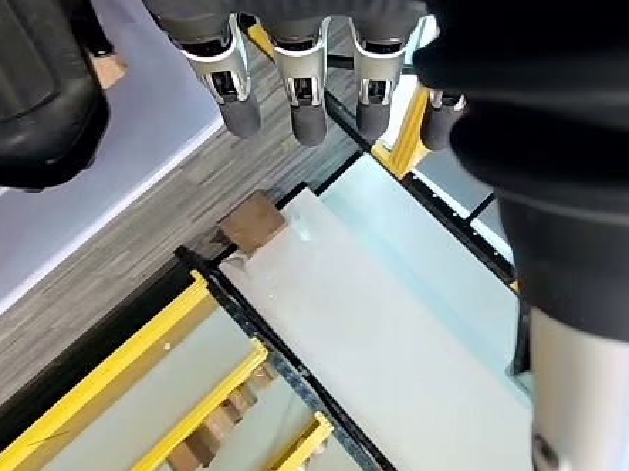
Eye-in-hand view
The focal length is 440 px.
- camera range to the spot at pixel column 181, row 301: 65 inches
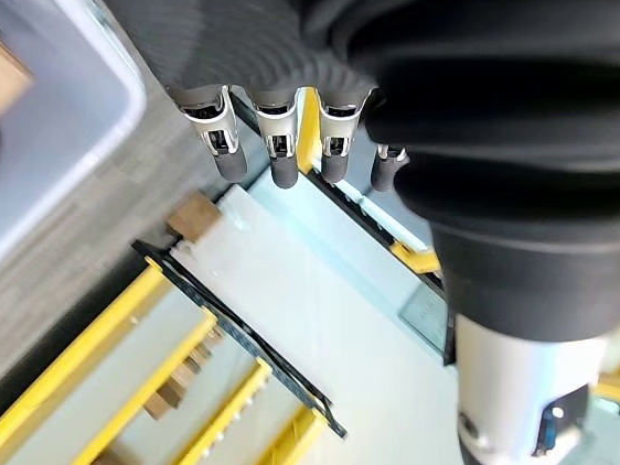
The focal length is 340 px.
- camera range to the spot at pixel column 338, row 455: 64 inches
